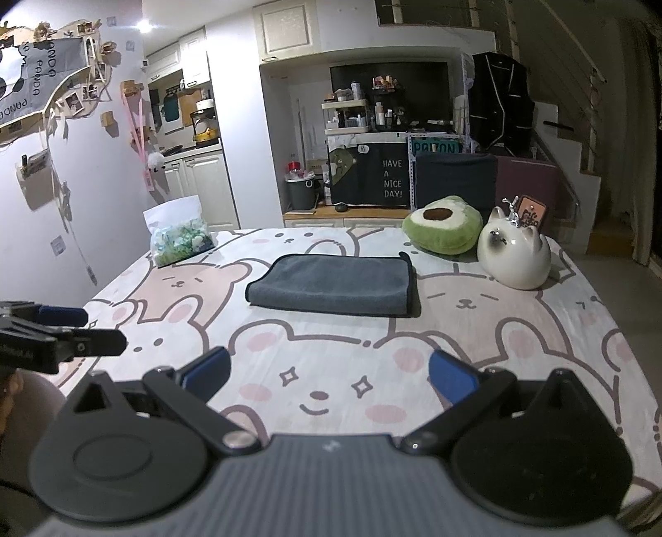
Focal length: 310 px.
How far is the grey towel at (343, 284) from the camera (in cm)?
56.6
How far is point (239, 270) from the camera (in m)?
0.680
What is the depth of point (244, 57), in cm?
176.8
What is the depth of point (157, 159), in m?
1.119
